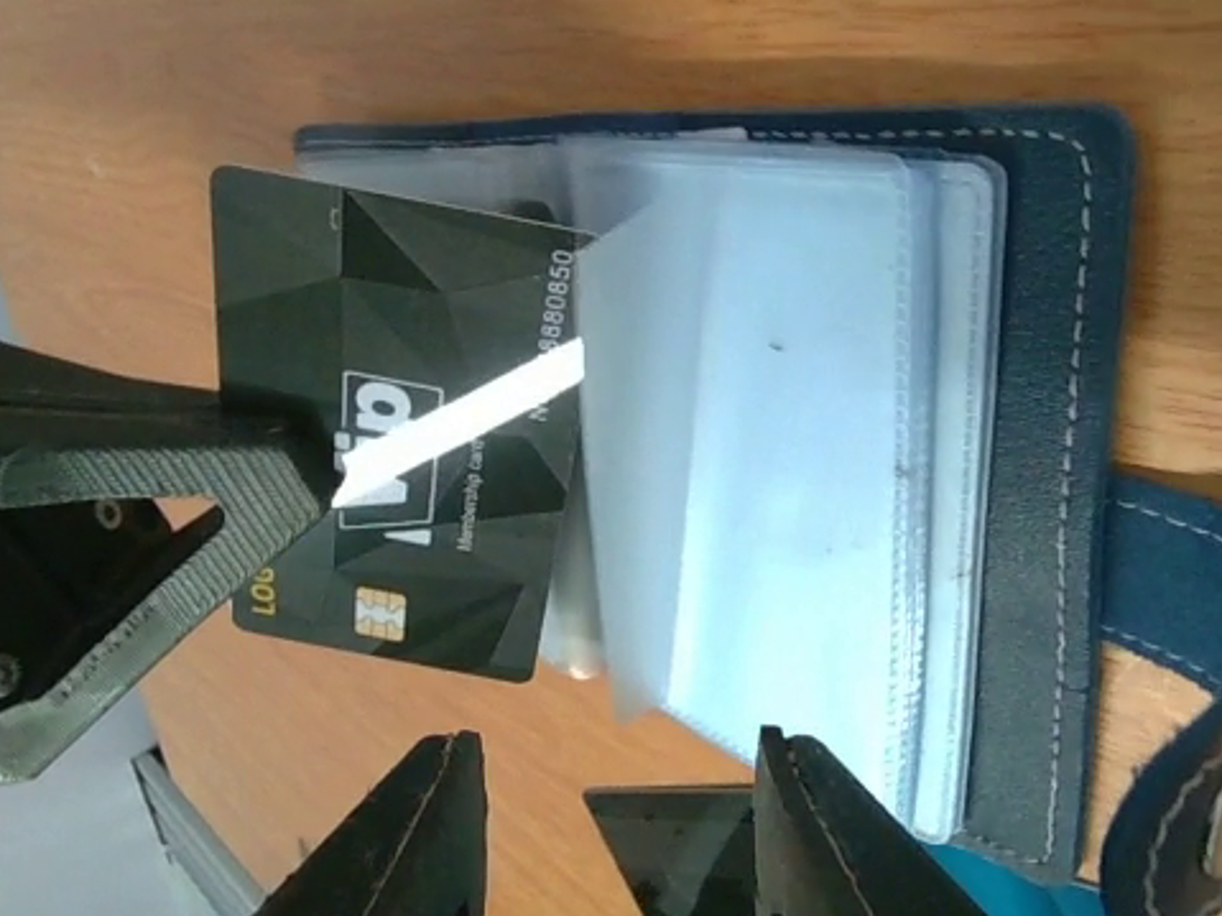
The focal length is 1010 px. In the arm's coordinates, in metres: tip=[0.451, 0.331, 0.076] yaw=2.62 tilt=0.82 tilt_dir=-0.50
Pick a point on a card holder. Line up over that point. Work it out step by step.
Card holder: pixel (1098, 552)
Spot straight below the gripper: (913, 574)
Gap right in the picture ≈ 0.019 m
Gap up in the picture ≈ 0.009 m
Picture right, in the arm's axes = (cos(yaw), sin(yaw)) = (cos(2.62), sin(2.62)) = (-0.867, 0.498)
Picture up, in the arm's axes = (-sin(yaw), cos(yaw)) = (-0.498, -0.867)
Move = gap right × picture right + gap up × picture up = 0.019 × (-0.867, 0.498) + 0.009 × (-0.498, -0.867) = (-0.021, 0.002) m
Target = tip + move = (0.451, 0.331) + (-0.021, 0.002) = (0.430, 0.333) m
Distance to move = √((-0.021)² + 0.002²) = 0.021 m
Already lined up (within 0.02 m)? 0.021 ≥ 0.02, so no
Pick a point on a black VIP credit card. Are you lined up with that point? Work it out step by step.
Black VIP credit card: pixel (368, 307)
Spot straight below the gripper: (913, 574)
Gap right in the picture ≈ -0.070 m
Gap up in the picture ≈ 0.024 m
Picture right, in the arm's axes = (cos(yaw), sin(yaw)) = (cos(2.62), sin(2.62)) = (-0.867, 0.498)
Picture up, in the arm's axes = (-sin(yaw), cos(yaw)) = (-0.498, -0.867)
Move = gap right × picture right + gap up × picture up = -0.070 × (-0.867, 0.498) + 0.024 × (-0.498, -0.867) = (0.049, -0.056) m
Target = tip + move = (0.451, 0.331) + (0.049, -0.056) = (0.500, 0.275) m
Distance to move = √(0.049² + (-0.056)²) = 0.074 m
Lined up (within 0.02 m)? 0.074 ≥ 0.02, so no
